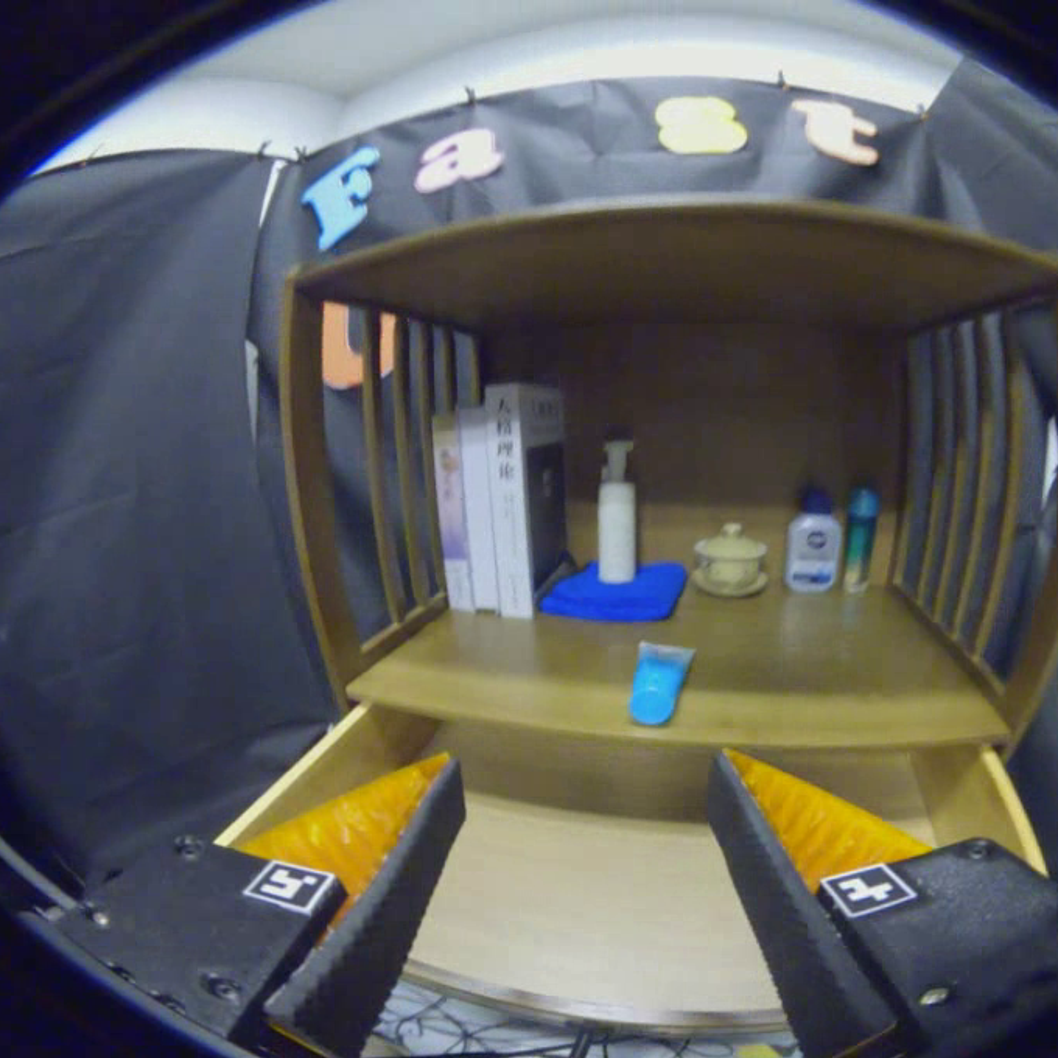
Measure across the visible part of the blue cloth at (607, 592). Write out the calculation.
Actual size ≈ 14.5 cm
Edges: (548, 592), (680, 592)
Size in pixels = 680 - 548 = 132 px
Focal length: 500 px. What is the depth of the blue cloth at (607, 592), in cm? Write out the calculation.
Distance = focal length * actual size / size in pixels = 500 * 14.5 / 132 = 54.9 cm
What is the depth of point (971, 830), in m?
0.23
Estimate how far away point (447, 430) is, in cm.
48.4
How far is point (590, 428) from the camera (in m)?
0.61
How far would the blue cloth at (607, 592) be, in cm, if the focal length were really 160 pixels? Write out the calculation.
Distance = focal length * actual size / size in pixels = 160 * 14.5 / 132 = 17.6 cm
